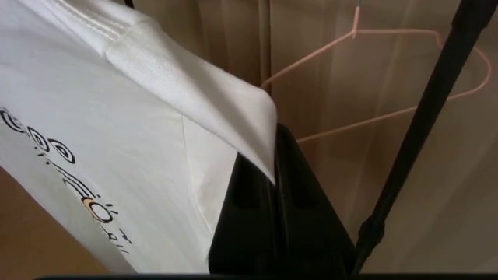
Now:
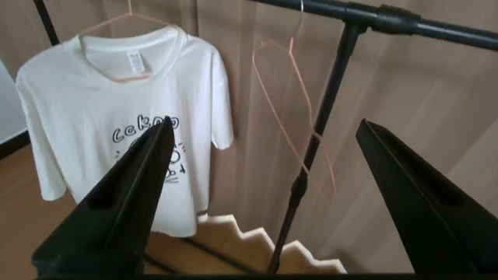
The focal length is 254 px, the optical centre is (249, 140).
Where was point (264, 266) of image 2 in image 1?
out of view
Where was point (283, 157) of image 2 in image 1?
[372, 175]
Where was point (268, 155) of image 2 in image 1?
[353, 170]
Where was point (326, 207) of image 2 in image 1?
[431, 250]
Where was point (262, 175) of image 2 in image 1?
[344, 192]
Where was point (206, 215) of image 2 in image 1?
hidden
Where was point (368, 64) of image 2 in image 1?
out of view
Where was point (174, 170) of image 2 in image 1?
hidden
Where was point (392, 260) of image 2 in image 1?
out of view
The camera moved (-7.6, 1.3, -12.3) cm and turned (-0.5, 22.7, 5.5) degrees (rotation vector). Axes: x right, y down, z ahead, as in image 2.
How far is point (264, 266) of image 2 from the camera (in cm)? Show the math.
In image 1: out of view, so can't triangulate
Depth by eye ~ 125.3 cm
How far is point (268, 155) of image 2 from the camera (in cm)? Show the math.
In image 1: (353, 170)
Lens distortion: small
With the camera's turn undone = (353, 170) rotated by (0.5, -22.7, -5.5) degrees = (249, 161)
Disparity in x = 249 - 268 = -19 px
Pixels from centre = 249 - 249 = 0 px
Depth = (focal length * move right - pixels from centre * move ahead) / disparity = (254 * (-7.6) - 0 * (-12.3)) / (-19) = (-1930.4 - 0) / (-19) = -1930.4 / (-19) = 101.6 cm
